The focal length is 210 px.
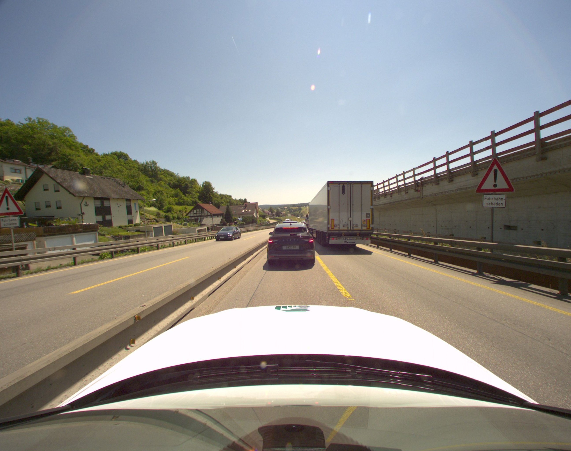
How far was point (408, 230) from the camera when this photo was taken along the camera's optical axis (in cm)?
1886

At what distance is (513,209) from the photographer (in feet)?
32.2

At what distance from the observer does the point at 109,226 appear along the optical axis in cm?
4054

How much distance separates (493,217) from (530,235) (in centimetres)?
181

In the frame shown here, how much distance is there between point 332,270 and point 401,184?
13.7 m

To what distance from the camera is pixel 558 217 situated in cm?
819

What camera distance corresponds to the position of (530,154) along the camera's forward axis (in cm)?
806

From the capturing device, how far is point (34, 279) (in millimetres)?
6946

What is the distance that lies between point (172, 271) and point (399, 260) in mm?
8832

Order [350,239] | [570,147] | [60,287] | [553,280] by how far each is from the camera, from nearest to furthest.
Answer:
[553,280] < [60,287] < [570,147] < [350,239]

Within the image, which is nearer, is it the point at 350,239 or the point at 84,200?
the point at 350,239

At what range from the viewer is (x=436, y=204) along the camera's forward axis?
587 inches

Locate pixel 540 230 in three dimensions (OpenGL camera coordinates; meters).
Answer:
(10.33, -0.24, -8.80)

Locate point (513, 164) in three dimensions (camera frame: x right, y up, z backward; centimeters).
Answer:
(911, 238, -869)

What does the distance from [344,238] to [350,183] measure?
13.5ft

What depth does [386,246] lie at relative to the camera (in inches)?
594

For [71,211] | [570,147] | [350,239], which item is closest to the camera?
[570,147]

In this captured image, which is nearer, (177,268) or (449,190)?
(177,268)

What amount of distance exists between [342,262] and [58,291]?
852 centimetres

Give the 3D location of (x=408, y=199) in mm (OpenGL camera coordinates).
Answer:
(9310, 1885, -16661)

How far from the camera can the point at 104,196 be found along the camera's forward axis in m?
39.0

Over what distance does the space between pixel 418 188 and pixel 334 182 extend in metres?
7.56

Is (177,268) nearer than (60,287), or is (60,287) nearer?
(60,287)
